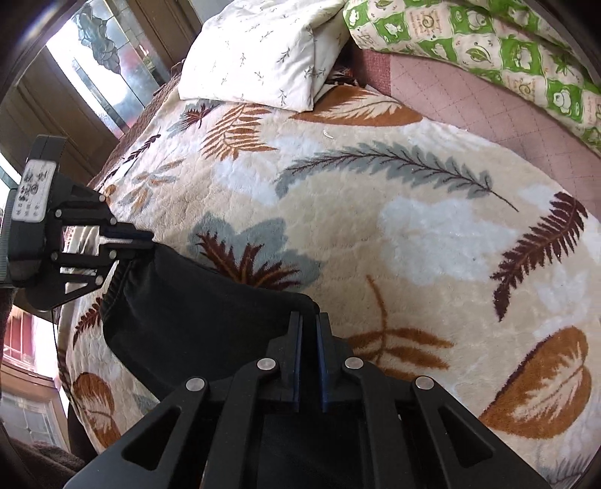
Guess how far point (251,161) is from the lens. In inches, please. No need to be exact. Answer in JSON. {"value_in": 10}
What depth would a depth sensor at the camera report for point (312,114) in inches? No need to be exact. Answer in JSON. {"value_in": 11}
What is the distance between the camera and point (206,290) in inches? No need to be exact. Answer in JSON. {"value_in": 6}
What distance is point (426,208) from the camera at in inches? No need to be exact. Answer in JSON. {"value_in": 7}
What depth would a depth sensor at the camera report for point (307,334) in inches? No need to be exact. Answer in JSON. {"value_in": 5}
